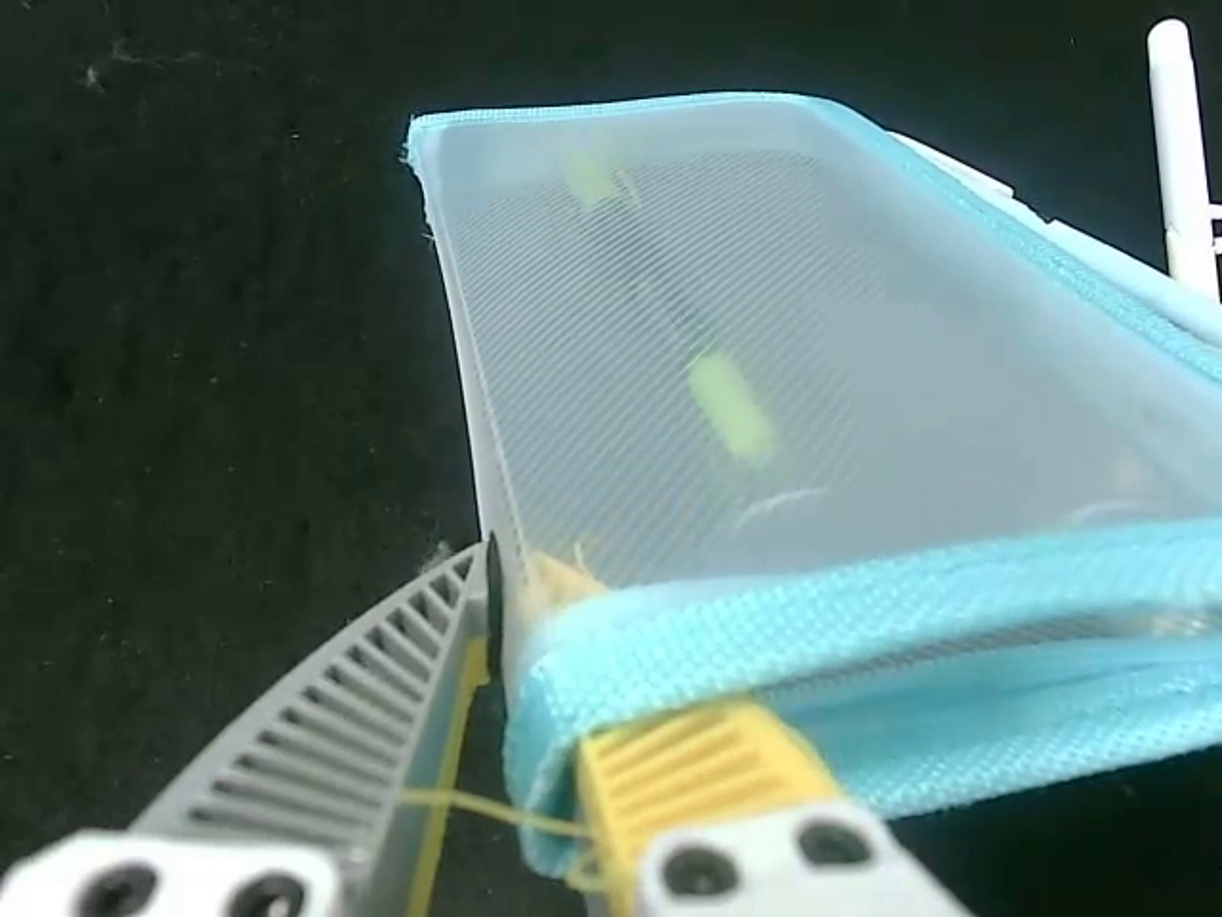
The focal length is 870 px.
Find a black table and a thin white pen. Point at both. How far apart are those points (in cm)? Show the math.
Black table: at (212, 383), depth ~ 25.2 cm
Thin white pen: at (1184, 155), depth ~ 27.4 cm
Difference across the image ~ 30.6 cm
Depth difference = 27.4 - 25.2 = 2.2 cm
Total distance = sqrt(difference across the image**2 + depth difference**2) = sqrt(30.6**2 + 2.2**2) = 30.7 cm
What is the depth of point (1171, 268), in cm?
26.7
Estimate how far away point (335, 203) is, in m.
0.27
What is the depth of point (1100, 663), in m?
0.13
